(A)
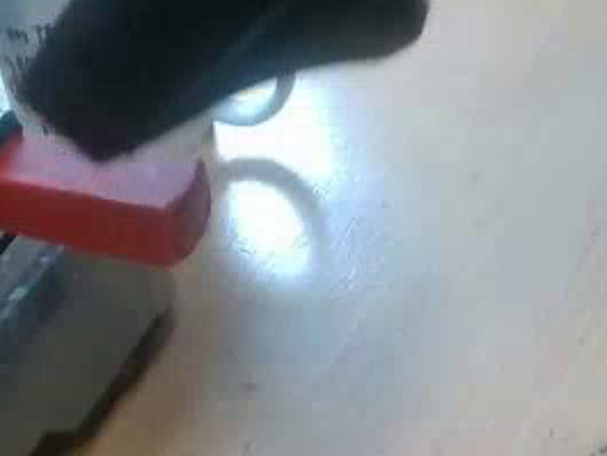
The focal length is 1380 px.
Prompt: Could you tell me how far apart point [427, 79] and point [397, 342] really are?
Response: 165 millimetres.

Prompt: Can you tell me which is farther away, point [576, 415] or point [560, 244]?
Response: Point [560, 244].

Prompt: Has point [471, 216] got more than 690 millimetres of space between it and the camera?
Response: No.

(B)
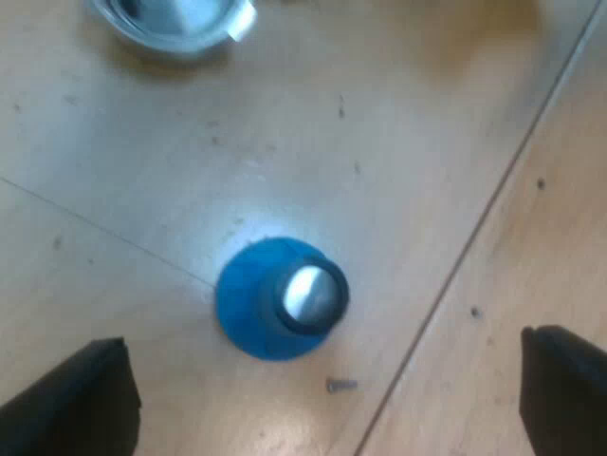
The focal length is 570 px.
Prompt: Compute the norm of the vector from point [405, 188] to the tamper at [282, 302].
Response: 110 millimetres.

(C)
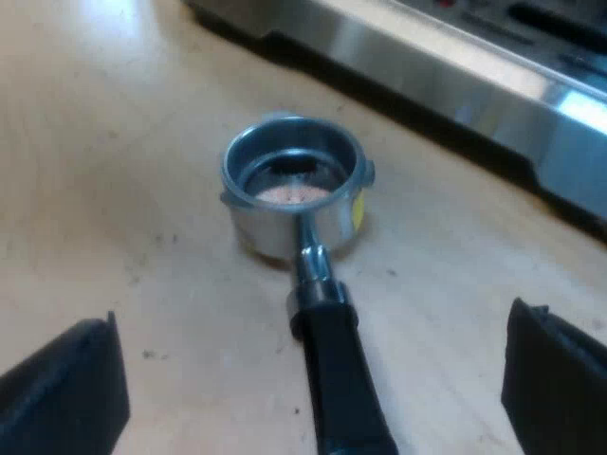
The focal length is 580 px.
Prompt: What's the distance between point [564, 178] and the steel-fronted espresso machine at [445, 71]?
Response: 70 millimetres.

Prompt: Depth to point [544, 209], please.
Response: 271 millimetres.

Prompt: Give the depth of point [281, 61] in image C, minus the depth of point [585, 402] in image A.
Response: -103 millimetres.

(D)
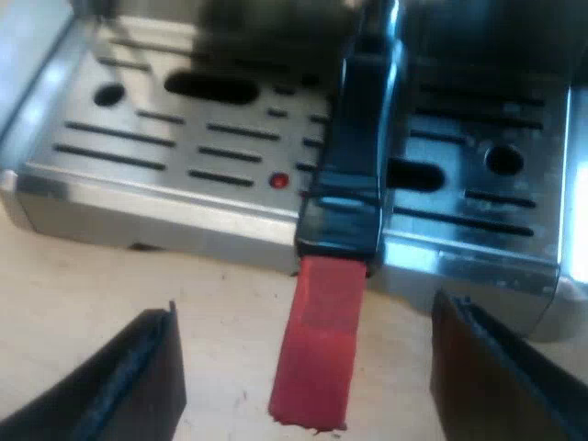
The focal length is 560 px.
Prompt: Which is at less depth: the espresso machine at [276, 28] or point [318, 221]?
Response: Point [318, 221].

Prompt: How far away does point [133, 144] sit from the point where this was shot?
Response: 297 millimetres.

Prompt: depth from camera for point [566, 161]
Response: 275 millimetres.

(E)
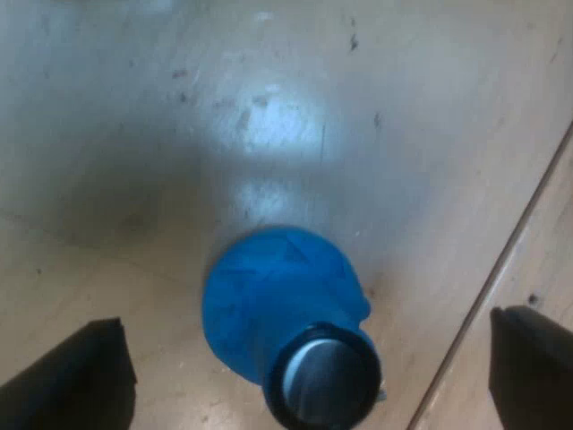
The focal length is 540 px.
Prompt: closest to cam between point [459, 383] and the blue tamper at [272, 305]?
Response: The blue tamper at [272, 305].

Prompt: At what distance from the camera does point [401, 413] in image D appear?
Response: 289 millimetres.

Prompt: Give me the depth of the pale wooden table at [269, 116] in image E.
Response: 171 millimetres.

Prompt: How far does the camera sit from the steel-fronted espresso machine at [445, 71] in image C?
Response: 263 millimetres.

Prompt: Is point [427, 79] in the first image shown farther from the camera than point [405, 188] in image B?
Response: Yes.

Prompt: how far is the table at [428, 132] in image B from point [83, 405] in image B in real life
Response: 203 millimetres.

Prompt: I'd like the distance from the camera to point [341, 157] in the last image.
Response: 175 millimetres.

